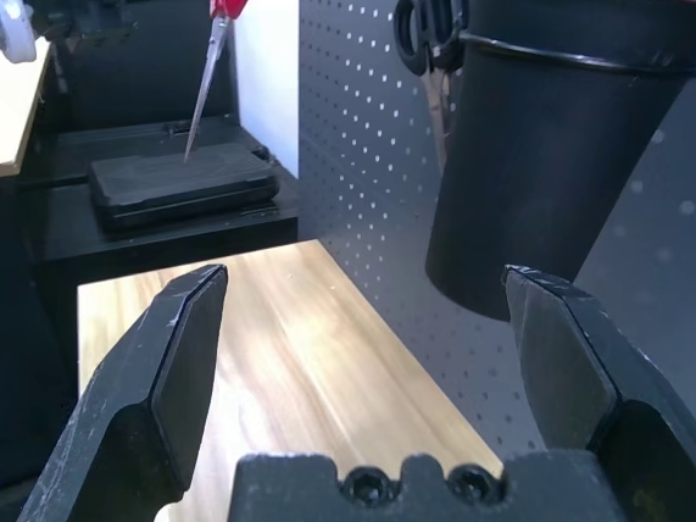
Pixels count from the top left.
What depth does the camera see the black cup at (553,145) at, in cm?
Its depth is about 16.0 cm.

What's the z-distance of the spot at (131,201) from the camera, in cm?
That's 80.3 cm.

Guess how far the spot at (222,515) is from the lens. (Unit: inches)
Somewhere near 12.4 in.

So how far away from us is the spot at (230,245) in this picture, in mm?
The spot at (230,245) sits about 888 mm away.

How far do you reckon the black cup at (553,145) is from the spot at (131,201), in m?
Straight line: 0.782 m.

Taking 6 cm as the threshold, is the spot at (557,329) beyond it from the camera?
Yes.

